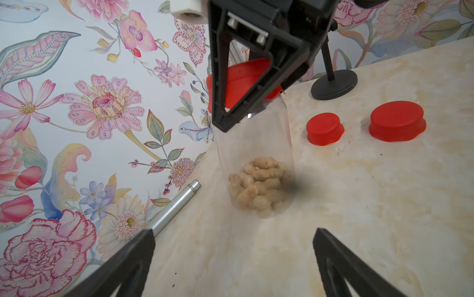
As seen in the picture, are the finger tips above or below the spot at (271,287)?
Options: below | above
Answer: above
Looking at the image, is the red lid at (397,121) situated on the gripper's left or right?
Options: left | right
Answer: right
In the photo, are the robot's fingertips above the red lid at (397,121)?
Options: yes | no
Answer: no
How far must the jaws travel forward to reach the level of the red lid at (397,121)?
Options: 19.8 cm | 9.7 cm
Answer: 19.8 cm
